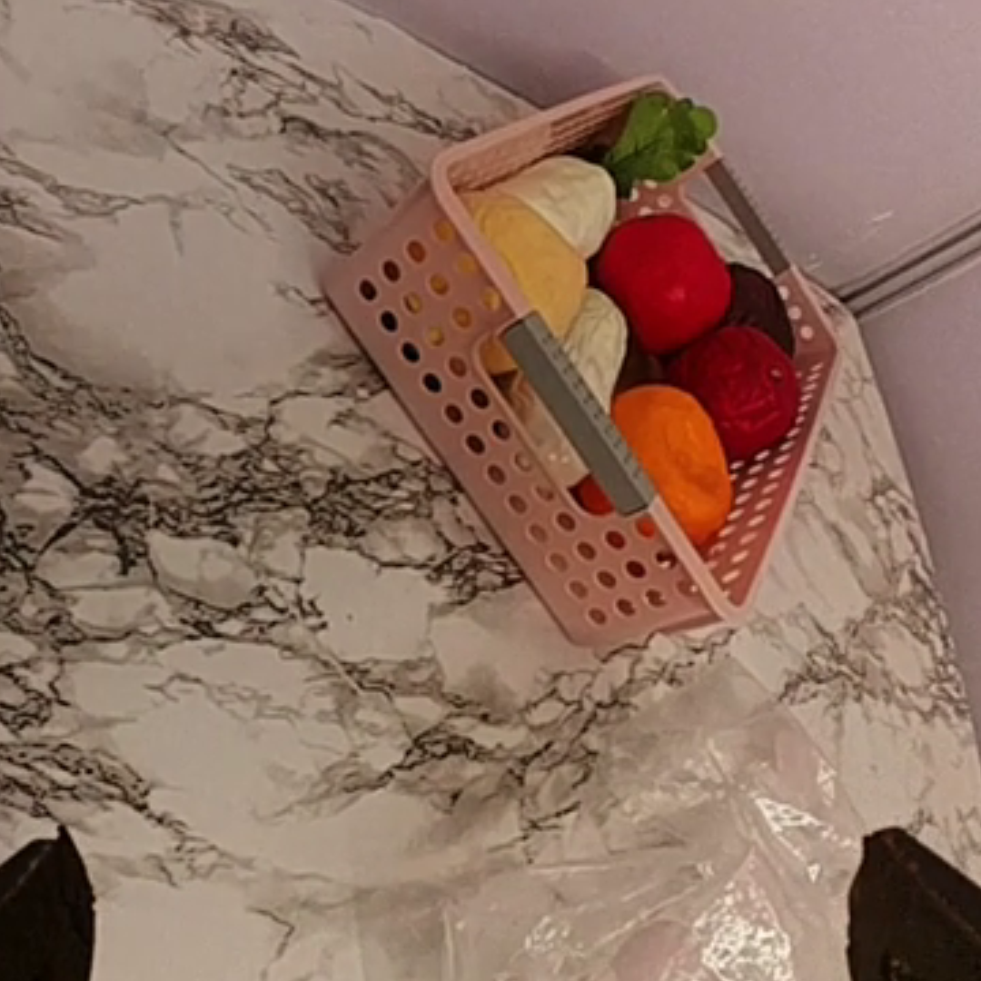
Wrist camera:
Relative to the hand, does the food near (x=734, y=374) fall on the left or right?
right
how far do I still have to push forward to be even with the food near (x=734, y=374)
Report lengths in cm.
35.0 centimetres
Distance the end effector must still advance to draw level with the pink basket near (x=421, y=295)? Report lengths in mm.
269 millimetres
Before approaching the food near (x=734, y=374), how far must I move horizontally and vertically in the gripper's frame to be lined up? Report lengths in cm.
right: 13.5 centimetres / down: 7.6 centimetres
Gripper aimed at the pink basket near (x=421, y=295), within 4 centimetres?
yes
